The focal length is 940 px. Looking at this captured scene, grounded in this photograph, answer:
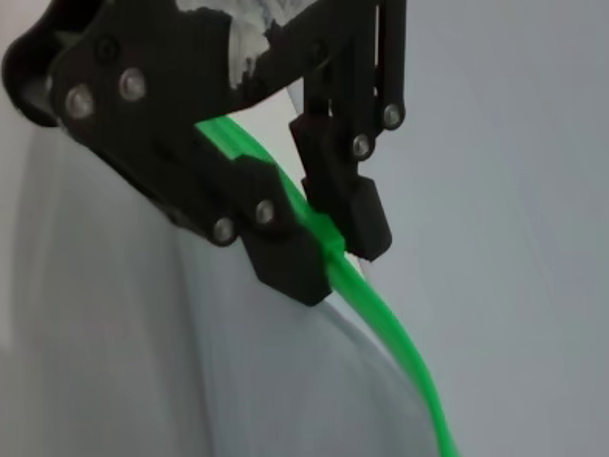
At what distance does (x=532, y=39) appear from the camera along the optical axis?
0.447m

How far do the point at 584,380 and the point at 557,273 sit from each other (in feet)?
0.162

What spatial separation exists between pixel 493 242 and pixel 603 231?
0.054 meters

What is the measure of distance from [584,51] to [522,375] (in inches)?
6.05

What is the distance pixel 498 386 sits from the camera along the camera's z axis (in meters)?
0.460

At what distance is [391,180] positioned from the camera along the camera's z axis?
496mm

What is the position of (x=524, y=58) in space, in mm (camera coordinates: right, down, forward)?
(105, -81, 449)

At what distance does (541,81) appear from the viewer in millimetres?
444

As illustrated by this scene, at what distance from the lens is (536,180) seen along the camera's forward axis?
446mm

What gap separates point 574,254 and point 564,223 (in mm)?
15

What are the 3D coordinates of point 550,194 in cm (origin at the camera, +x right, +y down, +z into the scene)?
(11.5, -1.6, 44.3)

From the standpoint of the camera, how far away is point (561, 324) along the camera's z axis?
0.440 metres

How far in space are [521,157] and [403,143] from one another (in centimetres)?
6.6

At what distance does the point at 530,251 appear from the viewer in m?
0.449

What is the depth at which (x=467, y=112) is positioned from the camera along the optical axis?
0.468 m

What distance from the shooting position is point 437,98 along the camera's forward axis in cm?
47.8

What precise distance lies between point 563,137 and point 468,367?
0.400ft

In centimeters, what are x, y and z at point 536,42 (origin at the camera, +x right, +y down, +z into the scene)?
(11.0, -8.8, 44.6)
